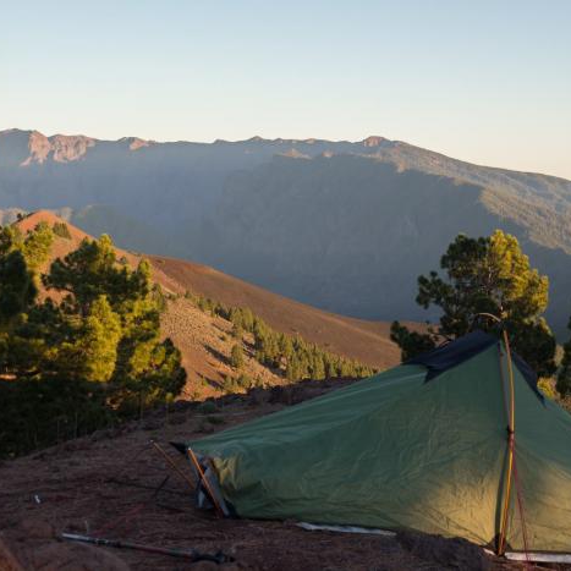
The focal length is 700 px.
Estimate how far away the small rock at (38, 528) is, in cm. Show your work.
Edge pixels: (19, 528), (52, 528)
Physical size ≈ 29.3 cm
Size in pixels = 52 − 19 = 33 px
Distance from the camera = focal length × physical size / size in pixels = 700 × 29.3 / 33 = 621.5 cm
